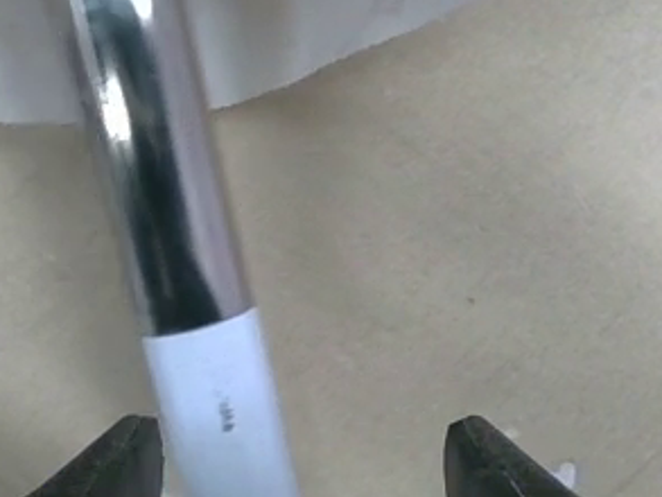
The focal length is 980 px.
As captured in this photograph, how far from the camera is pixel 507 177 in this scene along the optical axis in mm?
220

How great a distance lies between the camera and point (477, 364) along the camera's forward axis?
0.726ft

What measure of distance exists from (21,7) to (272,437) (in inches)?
3.75

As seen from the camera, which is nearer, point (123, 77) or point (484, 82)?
point (123, 77)

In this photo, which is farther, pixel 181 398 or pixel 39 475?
pixel 39 475

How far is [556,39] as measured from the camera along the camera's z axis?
0.722ft

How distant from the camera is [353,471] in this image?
0.726 ft

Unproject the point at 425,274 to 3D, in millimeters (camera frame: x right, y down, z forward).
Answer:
(21, 6, 221)

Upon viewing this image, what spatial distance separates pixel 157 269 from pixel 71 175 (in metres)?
0.045

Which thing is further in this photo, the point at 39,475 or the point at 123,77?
the point at 39,475

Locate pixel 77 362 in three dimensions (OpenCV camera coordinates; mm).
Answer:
(-57, 26, 219)

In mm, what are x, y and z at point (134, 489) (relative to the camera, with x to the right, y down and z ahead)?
(-26, 32, 127)

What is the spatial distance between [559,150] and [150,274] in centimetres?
9.5

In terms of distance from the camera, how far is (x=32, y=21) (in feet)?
0.618

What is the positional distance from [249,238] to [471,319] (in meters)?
0.053

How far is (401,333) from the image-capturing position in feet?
0.724

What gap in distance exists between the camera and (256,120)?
0.219 meters

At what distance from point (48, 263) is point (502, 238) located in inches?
4.00

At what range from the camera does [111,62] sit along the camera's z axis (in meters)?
0.184

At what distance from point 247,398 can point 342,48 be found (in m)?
0.078

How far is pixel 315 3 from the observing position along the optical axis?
21.0 cm
